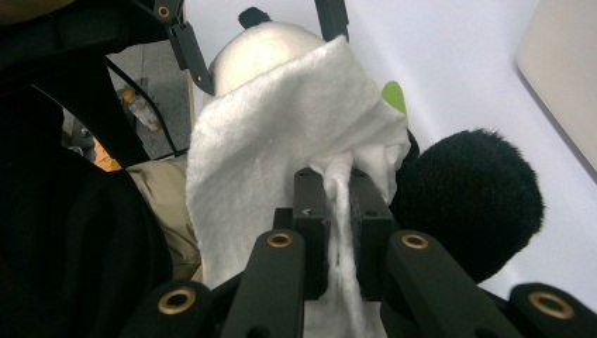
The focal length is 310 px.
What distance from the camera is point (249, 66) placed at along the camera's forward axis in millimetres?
166

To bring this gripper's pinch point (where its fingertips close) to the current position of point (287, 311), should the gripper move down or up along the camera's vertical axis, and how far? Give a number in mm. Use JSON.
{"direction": "down", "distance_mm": 17}

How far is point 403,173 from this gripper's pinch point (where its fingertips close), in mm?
34

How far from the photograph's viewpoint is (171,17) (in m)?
0.18

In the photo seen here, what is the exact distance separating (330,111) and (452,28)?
1.035ft

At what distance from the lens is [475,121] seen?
0.27 meters

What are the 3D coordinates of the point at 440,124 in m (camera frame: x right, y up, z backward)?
(0.128, 0.040, -0.276)

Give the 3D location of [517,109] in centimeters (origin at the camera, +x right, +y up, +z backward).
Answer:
(19.5, 5.3, -27.0)

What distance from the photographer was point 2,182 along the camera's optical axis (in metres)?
0.28

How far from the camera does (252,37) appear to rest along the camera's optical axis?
0.17m

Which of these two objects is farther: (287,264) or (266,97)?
(266,97)

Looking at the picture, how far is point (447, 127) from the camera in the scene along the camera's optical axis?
273mm

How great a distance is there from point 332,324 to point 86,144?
1496mm

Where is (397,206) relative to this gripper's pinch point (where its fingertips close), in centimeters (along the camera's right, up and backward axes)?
(2.9, -0.8, -0.5)

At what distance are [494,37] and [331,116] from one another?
1.037 feet

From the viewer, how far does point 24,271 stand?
0.26 meters

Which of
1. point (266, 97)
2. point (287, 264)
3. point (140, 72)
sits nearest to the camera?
point (287, 264)

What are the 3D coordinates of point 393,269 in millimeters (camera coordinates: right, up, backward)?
(20, -22, -66)

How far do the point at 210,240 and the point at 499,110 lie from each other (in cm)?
27.9

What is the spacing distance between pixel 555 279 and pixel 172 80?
1.52 meters

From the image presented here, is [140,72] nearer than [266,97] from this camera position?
No

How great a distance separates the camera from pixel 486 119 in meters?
0.27

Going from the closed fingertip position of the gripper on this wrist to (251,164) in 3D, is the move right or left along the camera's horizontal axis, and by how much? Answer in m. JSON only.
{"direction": "left", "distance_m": 0.025}

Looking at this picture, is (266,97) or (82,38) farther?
(82,38)

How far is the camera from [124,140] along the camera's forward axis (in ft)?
1.81

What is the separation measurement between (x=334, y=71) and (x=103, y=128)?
54.9cm

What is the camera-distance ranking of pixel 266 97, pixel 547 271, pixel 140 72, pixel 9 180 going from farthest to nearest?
pixel 140 72 → pixel 9 180 → pixel 547 271 → pixel 266 97
